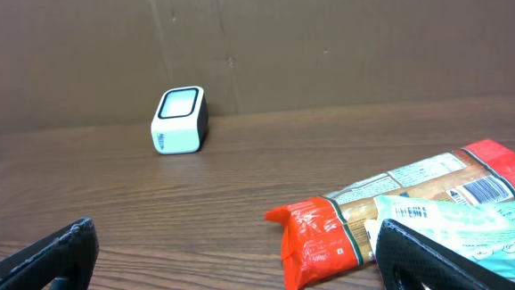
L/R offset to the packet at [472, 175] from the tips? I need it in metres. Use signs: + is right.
0.253
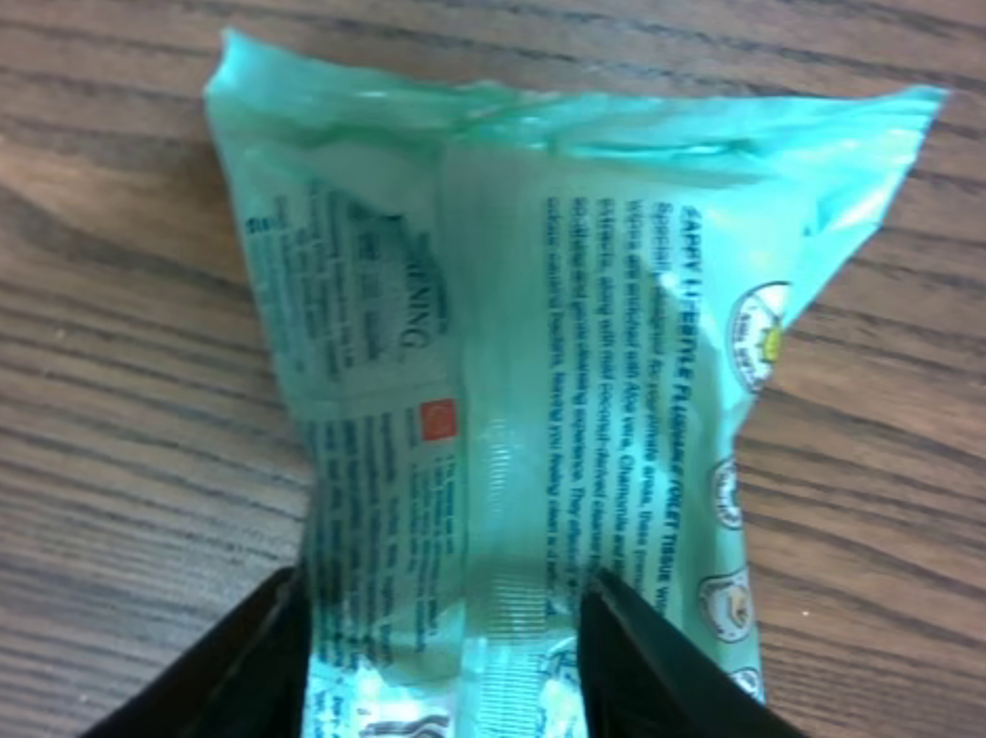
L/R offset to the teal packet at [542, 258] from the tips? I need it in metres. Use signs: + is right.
0.013
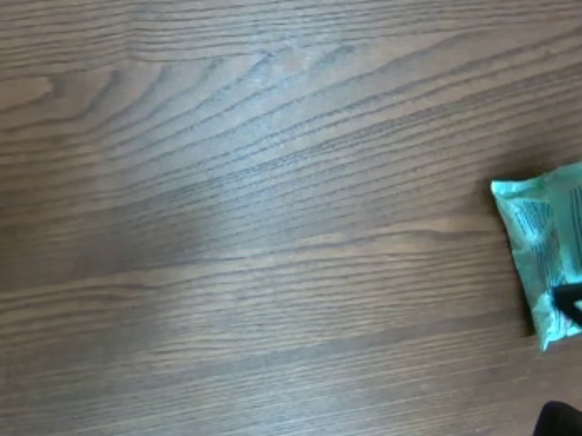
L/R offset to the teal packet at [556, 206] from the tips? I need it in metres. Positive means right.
0.211
